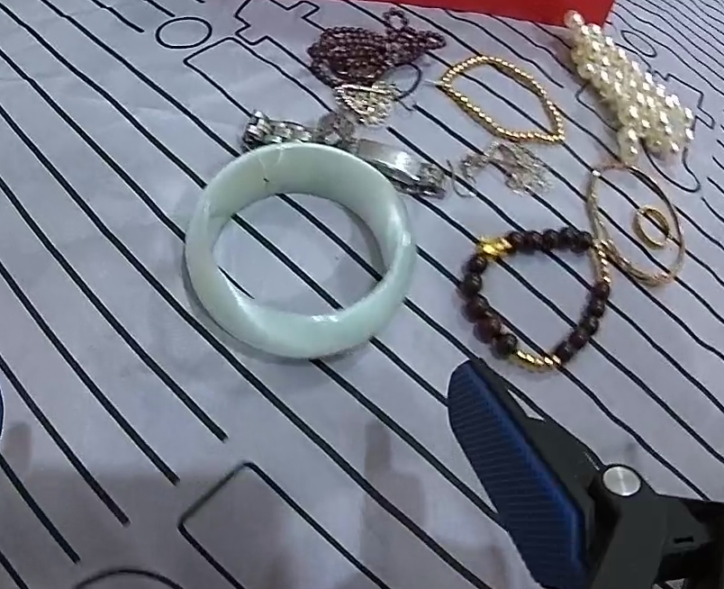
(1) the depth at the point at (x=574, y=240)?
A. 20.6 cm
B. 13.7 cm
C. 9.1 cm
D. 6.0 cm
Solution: A.
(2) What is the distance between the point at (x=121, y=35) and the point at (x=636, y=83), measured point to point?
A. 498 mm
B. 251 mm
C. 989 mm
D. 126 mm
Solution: B.
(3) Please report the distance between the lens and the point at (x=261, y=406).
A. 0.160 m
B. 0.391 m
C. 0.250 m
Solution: A.
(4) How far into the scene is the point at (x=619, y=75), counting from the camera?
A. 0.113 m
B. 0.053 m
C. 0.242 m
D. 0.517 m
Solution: C.
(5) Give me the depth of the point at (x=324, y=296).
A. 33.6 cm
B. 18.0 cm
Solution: B.
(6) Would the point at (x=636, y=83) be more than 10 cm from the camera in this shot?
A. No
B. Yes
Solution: B.
